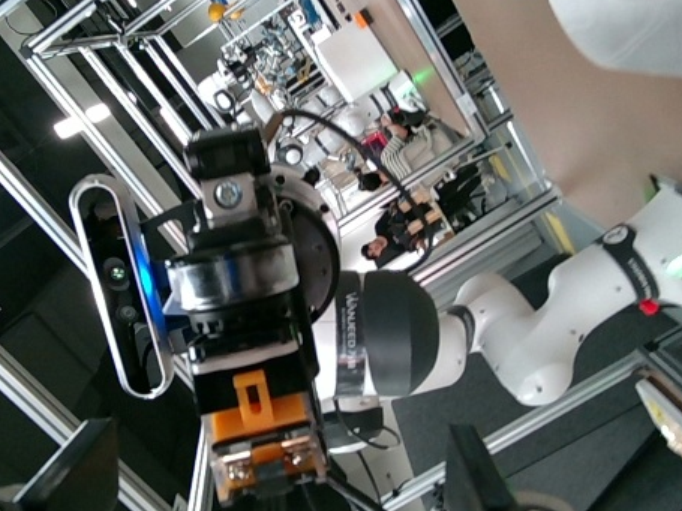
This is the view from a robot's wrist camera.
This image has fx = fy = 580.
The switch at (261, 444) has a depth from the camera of 186 millimetres.
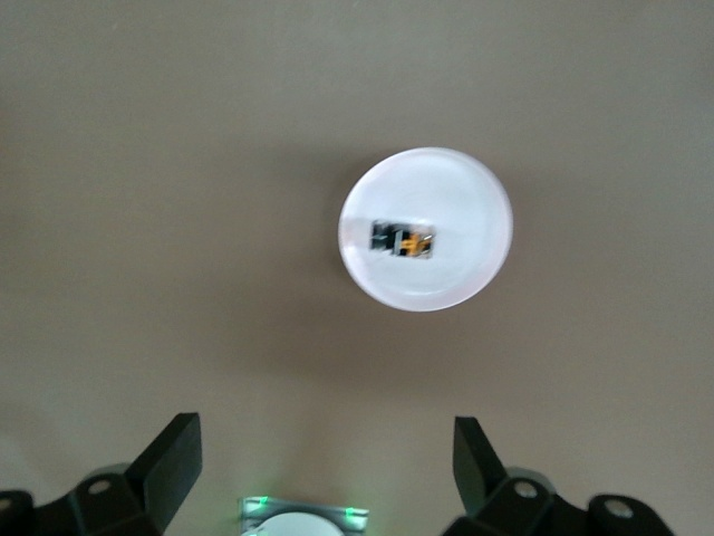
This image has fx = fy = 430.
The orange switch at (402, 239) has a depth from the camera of 483 millimetres.
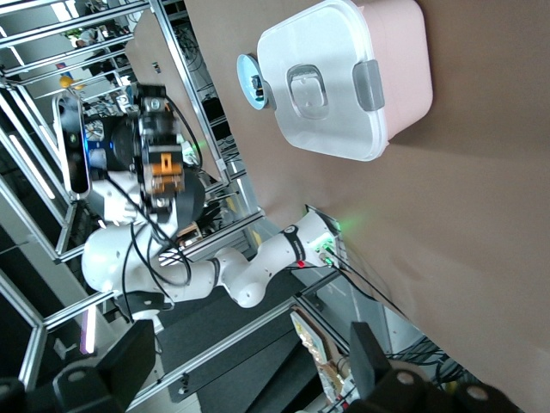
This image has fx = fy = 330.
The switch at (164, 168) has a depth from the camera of 334 millimetres.
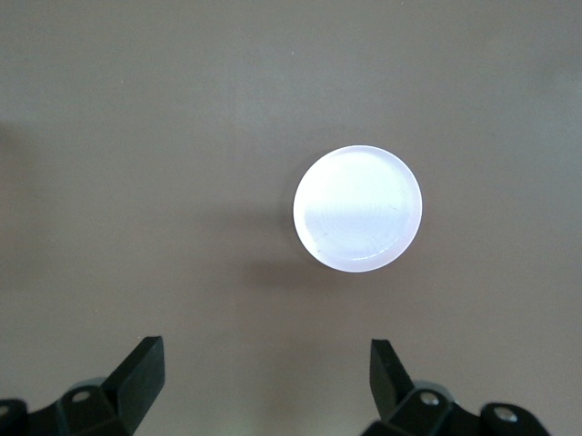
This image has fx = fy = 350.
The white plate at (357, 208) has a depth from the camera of 514 millimetres.
